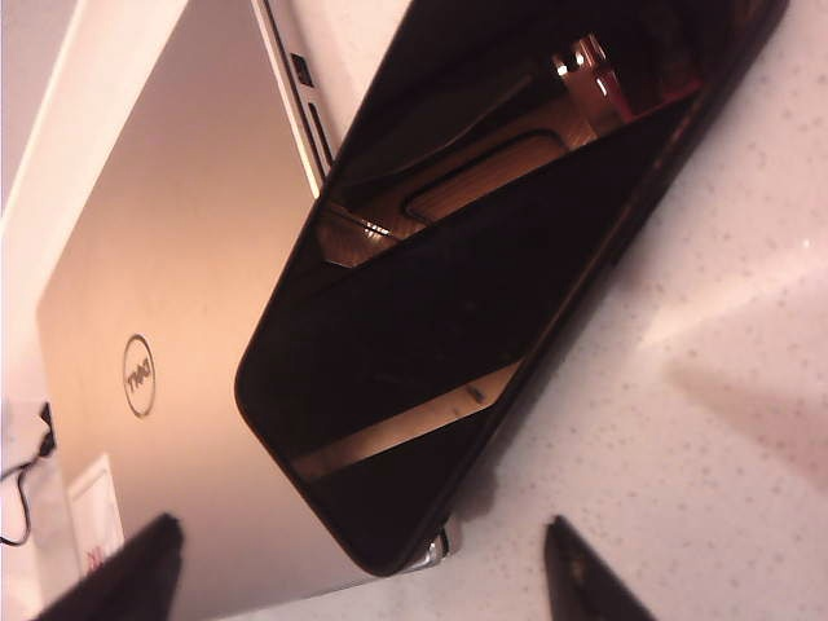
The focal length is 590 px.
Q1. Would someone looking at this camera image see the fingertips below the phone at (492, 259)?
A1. Yes.

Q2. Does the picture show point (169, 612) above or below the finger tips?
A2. In the picture, point (169, 612) is below the finger tips.

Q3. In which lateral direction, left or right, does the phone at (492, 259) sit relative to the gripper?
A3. Should be right.

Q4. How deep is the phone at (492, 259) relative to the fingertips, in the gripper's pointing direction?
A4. Approx. 6 cm.

